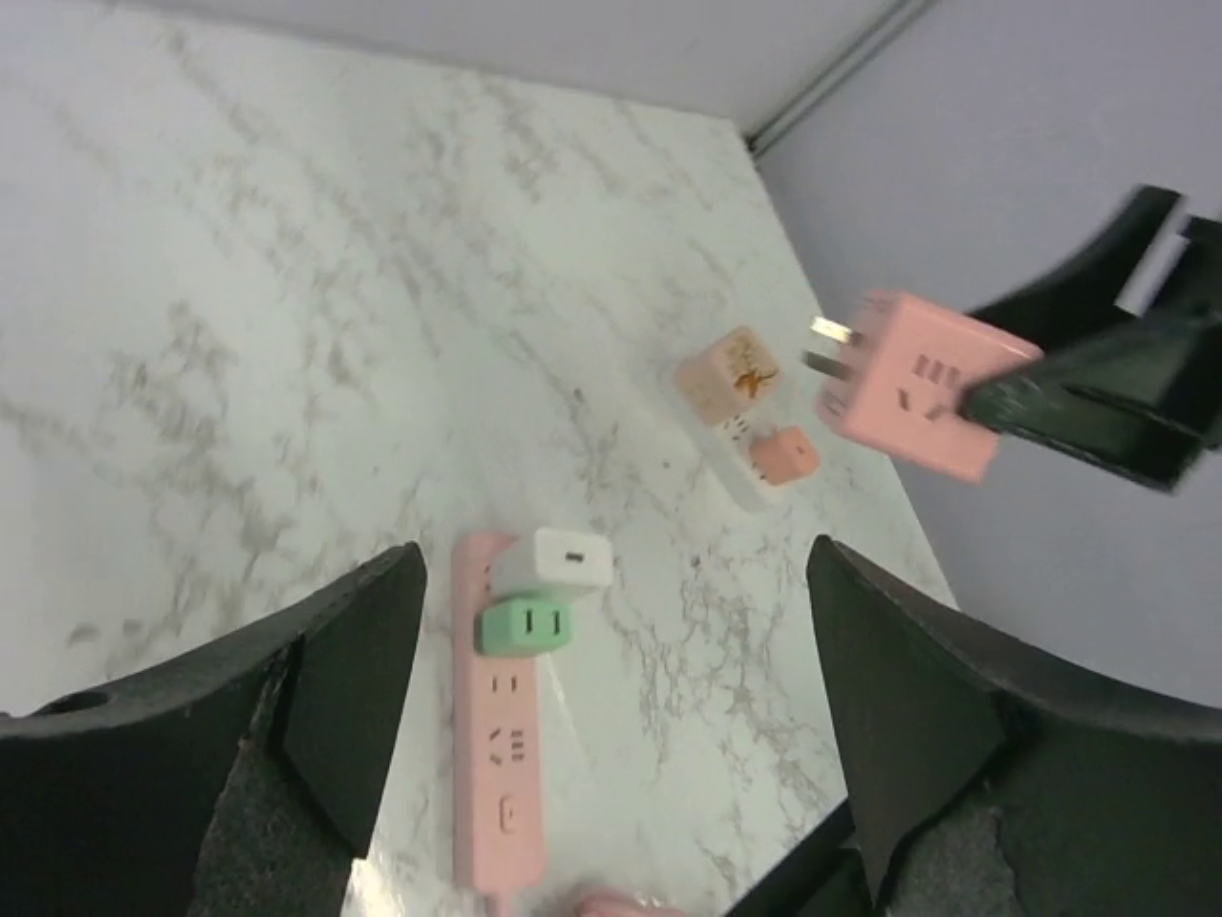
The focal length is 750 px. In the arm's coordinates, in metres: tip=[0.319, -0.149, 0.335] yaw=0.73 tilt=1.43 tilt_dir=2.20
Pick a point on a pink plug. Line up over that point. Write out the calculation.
Pink plug: at (905, 363)
Spot straight below the gripper: (274, 756)
Gap right in the image: about 0.138 m
Gap up in the image: about 0.112 m
Image right, in the arm's axes = (cos(yaw), sin(yaw)) = (cos(0.73), sin(0.73)) = (0.745, 0.667)
Image up, in the arm's axes = (-sin(yaw), cos(yaw)) = (-0.667, 0.745)
Move = gap right * image right + gap up * image up = 0.138 * (0.745, 0.667) + 0.112 * (-0.667, 0.745) = (0.028, 0.175) m
New position = tip + move = (0.319, -0.149) + (0.028, 0.175) = (0.347, 0.026) m
Length of the move = sqrt(0.028^2 + 0.175^2) = 0.177 m
Lined up already (within 0.02 m)? 0.177 >= 0.02, so no
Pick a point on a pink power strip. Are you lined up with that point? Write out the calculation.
Pink power strip: at (499, 793)
Spot straight below the gripper: (274, 756)
Gap right in the image: about 0.118 m
Gap up in the image: about -0.013 m
Image right, in the arm's axes = (cos(yaw), sin(yaw)) = (cos(0.73), sin(0.73)) = (0.745, 0.667)
Image up, in the arm's axes = (-sin(yaw), cos(yaw)) = (-0.667, 0.745)
Move = gap right * image right + gap up * image up = 0.118 * (0.745, 0.667) + (-0.013) * (-0.667, 0.745) = (0.097, 0.069) m
New position = tip + move = (0.319, -0.149) + (0.097, 0.069) = (0.416, -0.080) m
Length of the move = sqrt(0.097^2 + 0.069^2) = 0.119 m
Lined up (within 0.02 m)? 0.119 >= 0.02, so no
